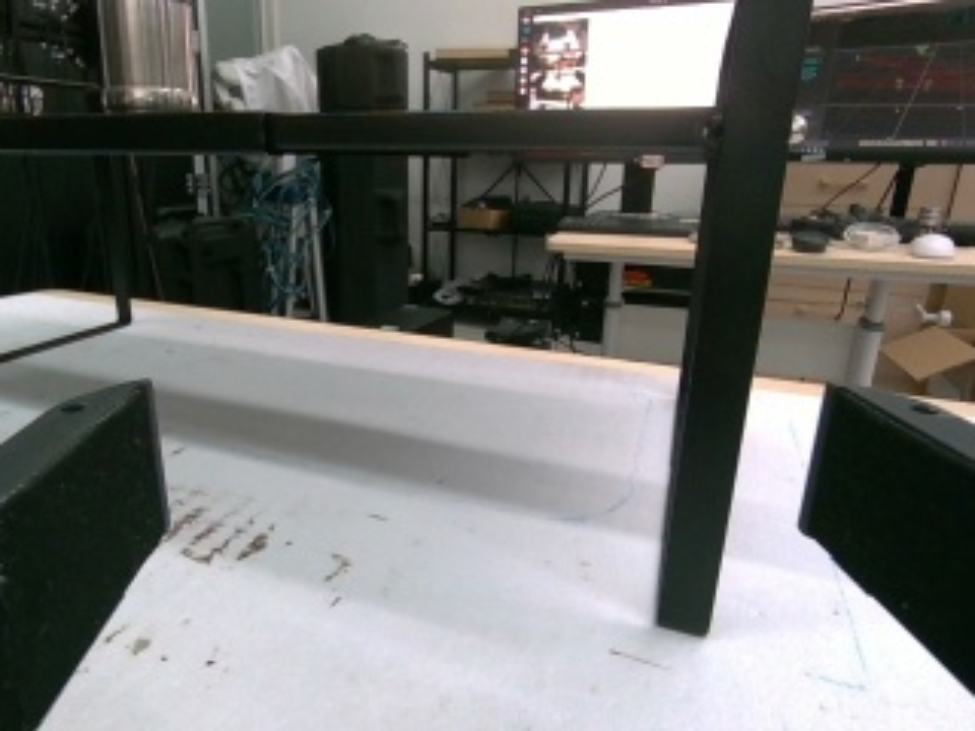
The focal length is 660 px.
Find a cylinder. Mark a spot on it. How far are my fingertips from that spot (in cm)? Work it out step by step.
Where the fingertips would meet: pixel (472, 402), depth ≈ 11.2 cm
Cylinder: pixel (147, 50), depth ≈ 29.5 cm
Ahead = object depth - fingertip depth = 29.5 - 11.2 = 18.3 cm
Right of the fingertips ≈ -13.1 cm
Down from the fingertips ≈ -14.7 cm
Total distance = √(ahead² + right² + down²) = √(18.3² + (-13.1)² + (-14.7)²) = 26.9 cm
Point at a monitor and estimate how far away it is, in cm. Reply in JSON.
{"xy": [620, 53], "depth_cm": 151.0}
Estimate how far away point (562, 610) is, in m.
0.20
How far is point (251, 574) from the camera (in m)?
0.22
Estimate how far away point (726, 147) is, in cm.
15.5
